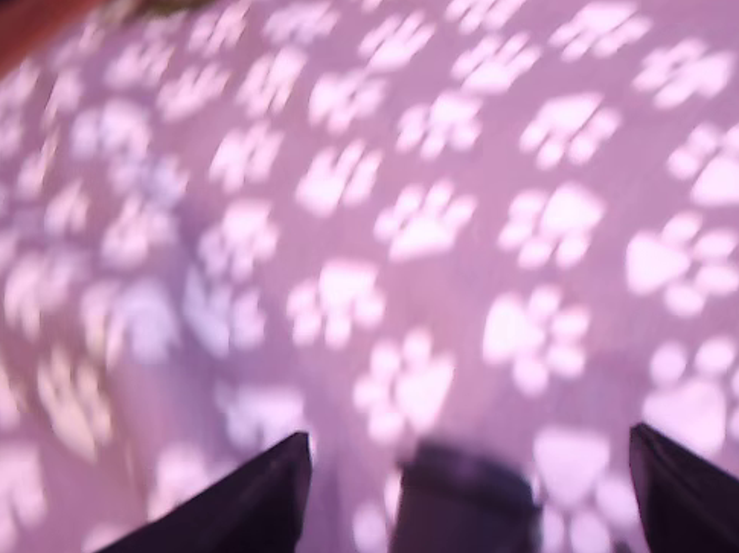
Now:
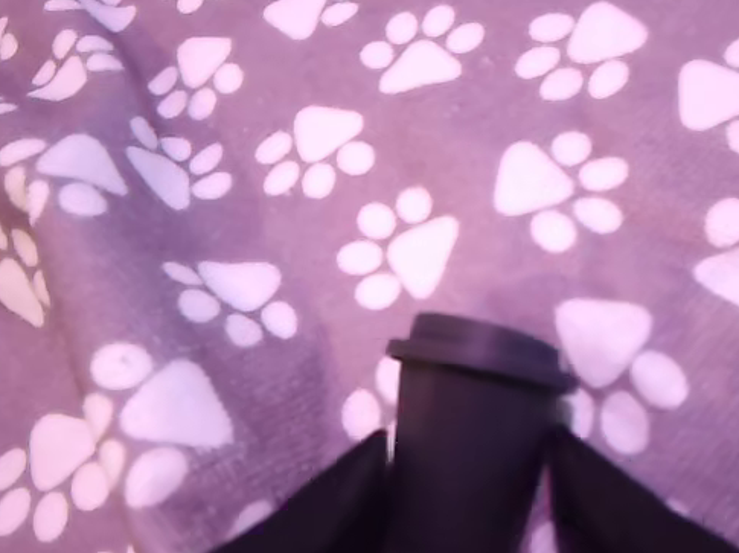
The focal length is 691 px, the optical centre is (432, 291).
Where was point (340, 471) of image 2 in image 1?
on the gripper
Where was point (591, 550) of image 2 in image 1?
on the gripper
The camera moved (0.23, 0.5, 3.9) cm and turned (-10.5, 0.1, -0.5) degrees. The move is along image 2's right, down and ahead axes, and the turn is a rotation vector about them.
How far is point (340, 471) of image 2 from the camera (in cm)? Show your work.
Match in image 1: it moves with the camera, so can't triangulate
Depth ≈ 11.2 cm
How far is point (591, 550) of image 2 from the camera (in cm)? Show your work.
Match in image 1: it moves with the camera, so can't triangulate
Depth ≈ 10.1 cm
